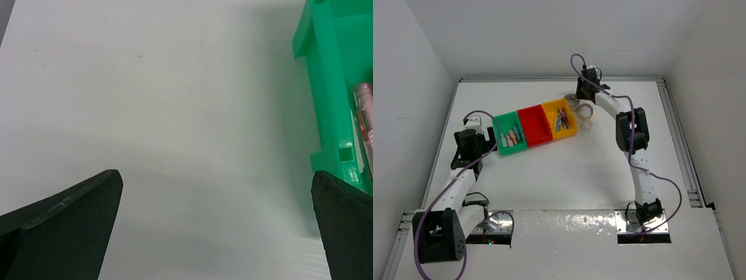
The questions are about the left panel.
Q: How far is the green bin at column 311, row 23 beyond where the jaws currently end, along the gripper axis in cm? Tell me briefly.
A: 9.3 centimeters forward.
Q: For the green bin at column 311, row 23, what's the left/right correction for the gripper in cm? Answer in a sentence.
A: It comes to 5.6 centimeters right.
